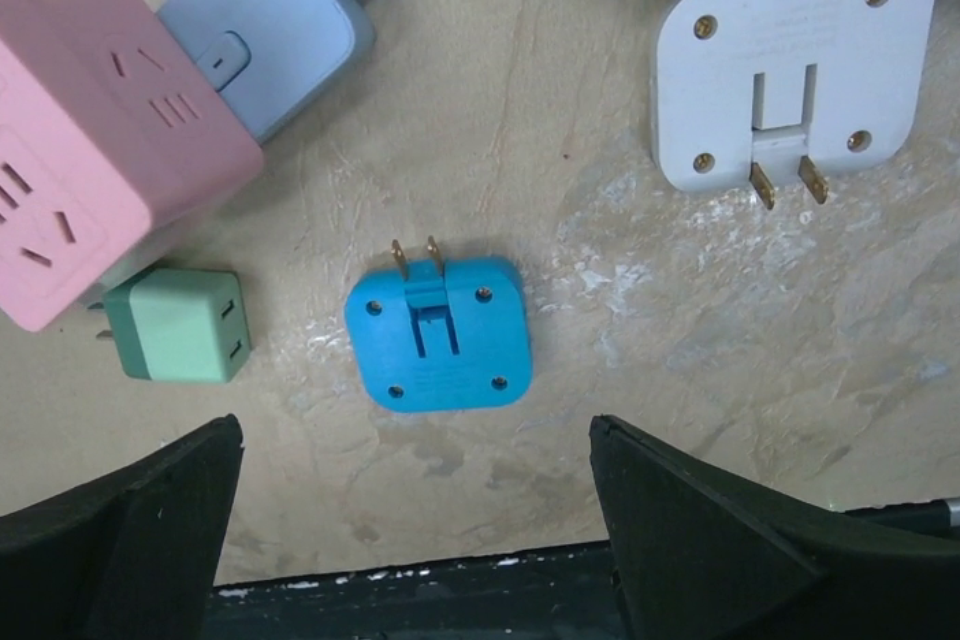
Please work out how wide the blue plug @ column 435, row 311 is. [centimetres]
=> 6.5 centimetres
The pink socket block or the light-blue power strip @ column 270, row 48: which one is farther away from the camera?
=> The light-blue power strip
